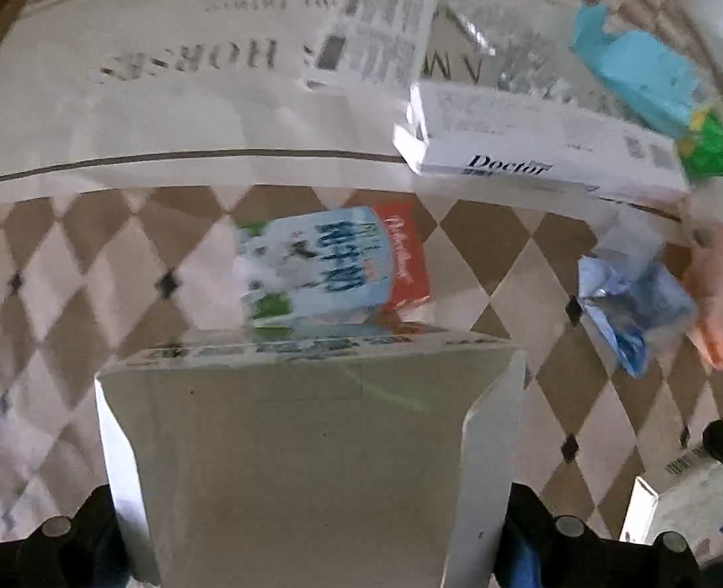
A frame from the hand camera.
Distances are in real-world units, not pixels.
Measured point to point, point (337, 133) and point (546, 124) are 133 millimetres apart.
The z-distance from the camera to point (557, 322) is 227 millimetres.
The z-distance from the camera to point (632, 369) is 225 millimetres.
